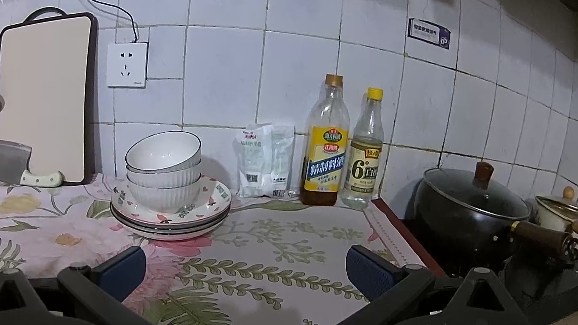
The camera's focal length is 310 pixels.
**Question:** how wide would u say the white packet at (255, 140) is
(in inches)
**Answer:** approx. 2.6 in

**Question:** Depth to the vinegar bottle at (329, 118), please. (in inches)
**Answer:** approx. 22.6 in

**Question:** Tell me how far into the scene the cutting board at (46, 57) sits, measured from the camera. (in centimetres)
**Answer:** approx. 53.9 cm

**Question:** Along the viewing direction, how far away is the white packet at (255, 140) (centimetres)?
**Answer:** approx. 61.1 cm

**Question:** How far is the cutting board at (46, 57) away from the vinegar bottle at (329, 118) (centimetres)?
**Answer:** approx. 61.3 cm

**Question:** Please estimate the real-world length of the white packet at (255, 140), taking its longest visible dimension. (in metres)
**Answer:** approx. 0.141 m

